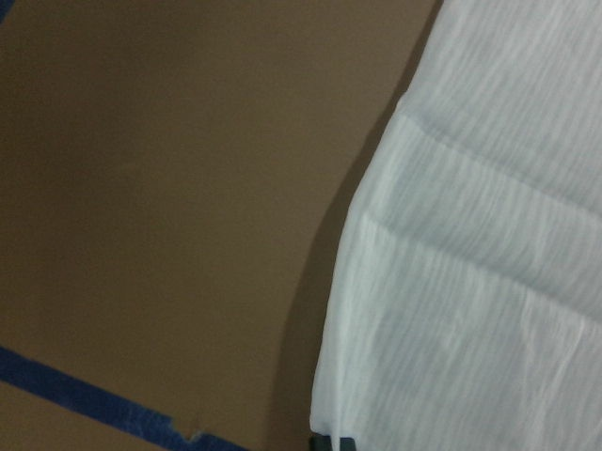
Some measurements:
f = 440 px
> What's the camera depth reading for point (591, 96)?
7.4 inches
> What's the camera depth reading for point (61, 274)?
5.8 inches
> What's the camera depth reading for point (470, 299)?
6.7 inches
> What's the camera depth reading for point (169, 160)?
6.2 inches
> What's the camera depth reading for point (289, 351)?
6.2 inches
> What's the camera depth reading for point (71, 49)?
6.1 inches
